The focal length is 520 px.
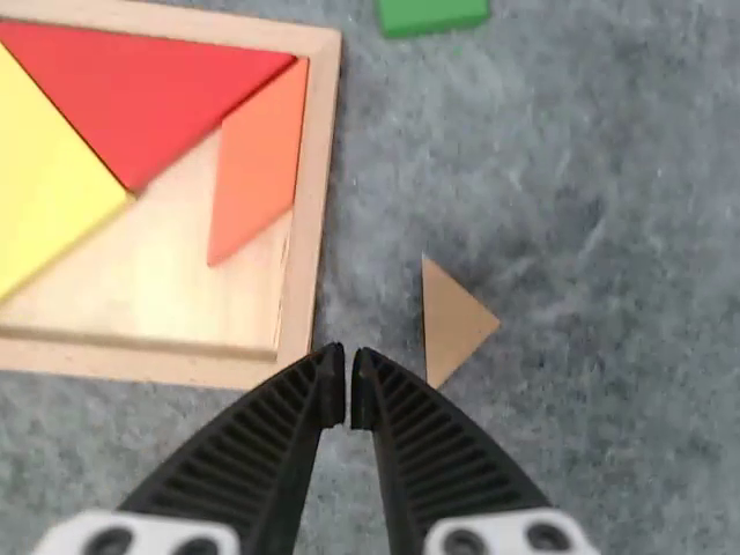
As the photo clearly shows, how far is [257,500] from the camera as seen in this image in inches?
3.20

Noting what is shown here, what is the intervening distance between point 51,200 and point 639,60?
0.206 metres

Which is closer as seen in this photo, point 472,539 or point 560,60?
point 472,539

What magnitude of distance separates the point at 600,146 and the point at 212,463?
164 millimetres

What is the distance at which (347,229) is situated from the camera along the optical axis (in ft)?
0.592

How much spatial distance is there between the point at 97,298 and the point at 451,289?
117 millimetres

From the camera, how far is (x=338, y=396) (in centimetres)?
12.1

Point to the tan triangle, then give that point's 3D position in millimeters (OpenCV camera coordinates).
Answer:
(452,324), at (24, 15, 172)

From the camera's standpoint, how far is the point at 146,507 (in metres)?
0.078

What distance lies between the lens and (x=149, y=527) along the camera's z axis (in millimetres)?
71

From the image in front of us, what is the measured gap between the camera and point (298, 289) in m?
0.170

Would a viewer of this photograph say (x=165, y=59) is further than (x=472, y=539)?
Yes

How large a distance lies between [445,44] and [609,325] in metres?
0.115

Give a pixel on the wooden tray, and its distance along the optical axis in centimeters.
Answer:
(316, 175), 17.1 centimeters

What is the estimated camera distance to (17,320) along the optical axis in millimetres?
171

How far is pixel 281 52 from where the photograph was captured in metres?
0.171

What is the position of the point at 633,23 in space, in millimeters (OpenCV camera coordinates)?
(91, -91, 188)

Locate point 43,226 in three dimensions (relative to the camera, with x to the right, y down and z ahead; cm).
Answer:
(-10.8, -1.7, 16.7)
